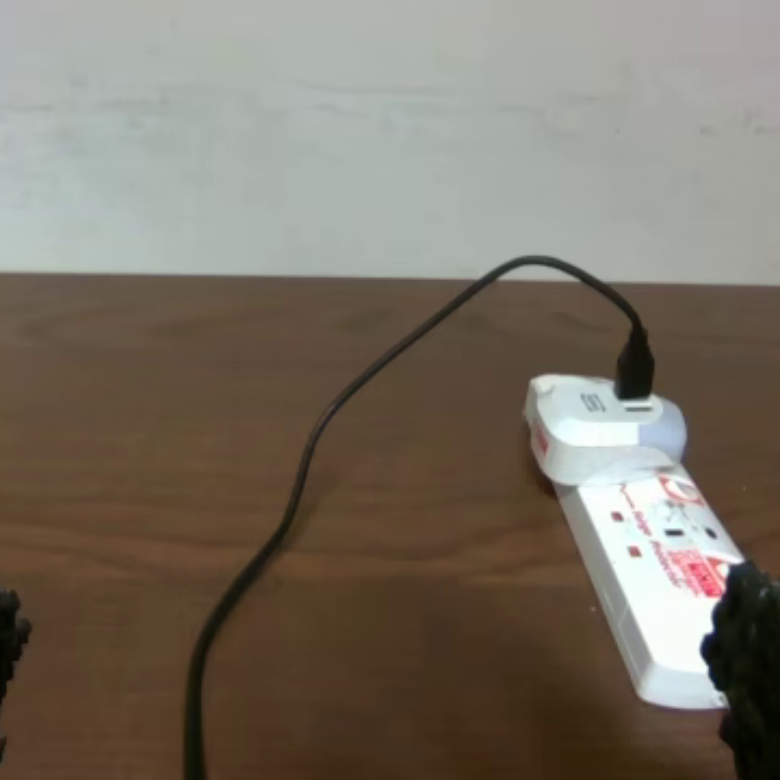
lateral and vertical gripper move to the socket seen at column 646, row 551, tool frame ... right: 12.4 centimetres, then down: 11.2 centimetres
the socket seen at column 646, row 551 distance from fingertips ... 23.6 centimetres
